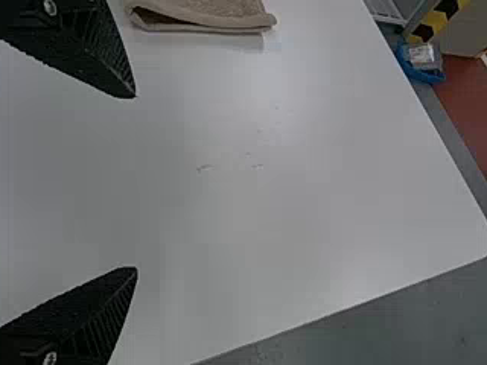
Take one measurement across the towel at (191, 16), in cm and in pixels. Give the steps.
Real span: about 16.0 cm
Edge pixels: (128, 16), (273, 16)
Span in the image = 273 - 128 = 145 px
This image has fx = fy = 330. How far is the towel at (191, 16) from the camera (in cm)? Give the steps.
Distance = focal length * real span / span in the image = 330 * 16.0 / 145 = 36.4 cm
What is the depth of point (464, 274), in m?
1.48
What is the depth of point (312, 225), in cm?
29.3
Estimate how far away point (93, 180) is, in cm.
23.9
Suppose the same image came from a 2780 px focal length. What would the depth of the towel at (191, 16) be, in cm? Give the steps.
Distance = focal length * real span / span in the image = 2780 * 16.0 / 145 = 306.8 cm
